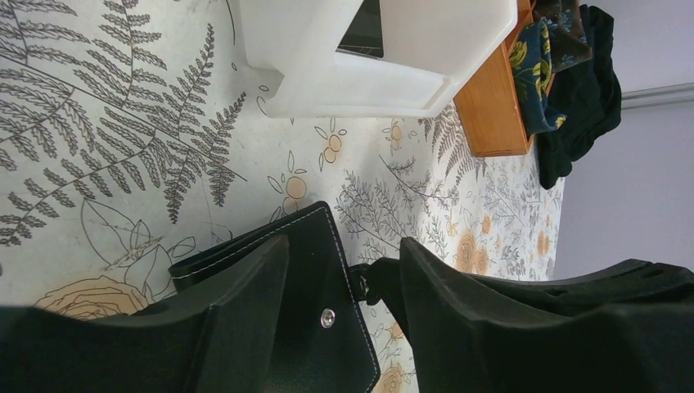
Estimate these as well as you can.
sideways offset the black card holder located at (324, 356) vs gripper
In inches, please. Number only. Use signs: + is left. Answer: +0.4
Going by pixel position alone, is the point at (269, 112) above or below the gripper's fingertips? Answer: above
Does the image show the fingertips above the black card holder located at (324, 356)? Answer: yes
